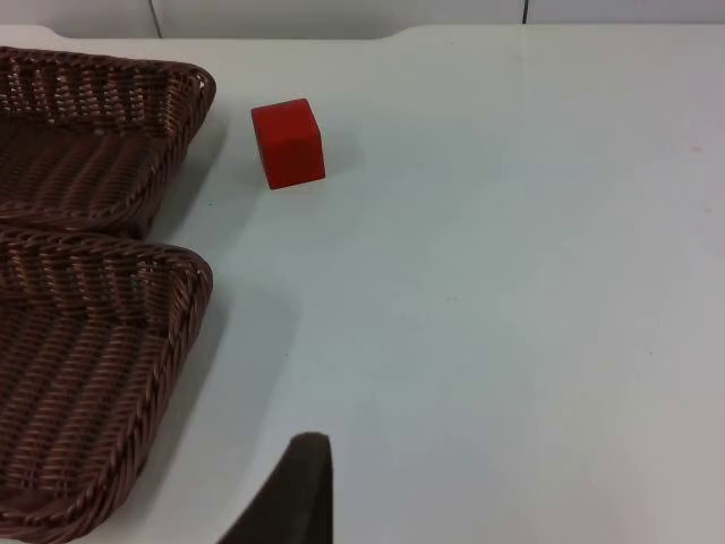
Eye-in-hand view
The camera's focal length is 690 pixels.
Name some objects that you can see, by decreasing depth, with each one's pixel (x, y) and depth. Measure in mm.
brown wicker basket: [88, 143], 612 mm
red cube: [288, 134], 551 mm
brown wicker basket: [97, 332], 478 mm

